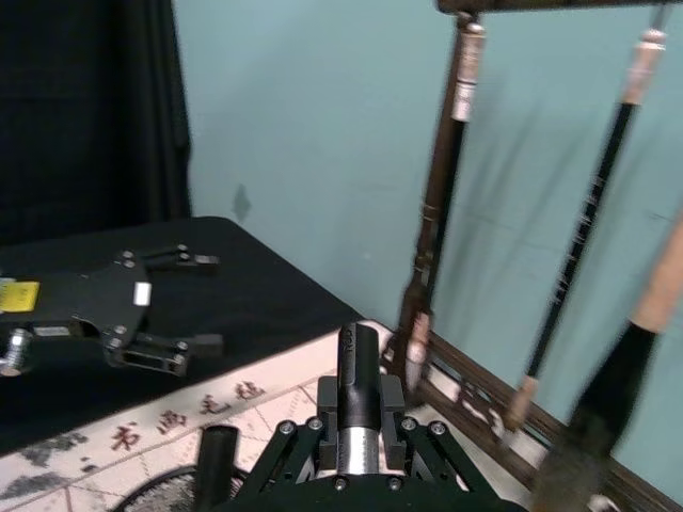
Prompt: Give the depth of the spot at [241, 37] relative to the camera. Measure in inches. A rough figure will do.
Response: The camera is 25 in from the spot at [241, 37].

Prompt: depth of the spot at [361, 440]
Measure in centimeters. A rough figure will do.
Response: I'd say 15 cm.

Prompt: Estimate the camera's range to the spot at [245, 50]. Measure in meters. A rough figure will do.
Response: About 0.62 m.

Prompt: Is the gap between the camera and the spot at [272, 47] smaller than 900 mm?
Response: yes

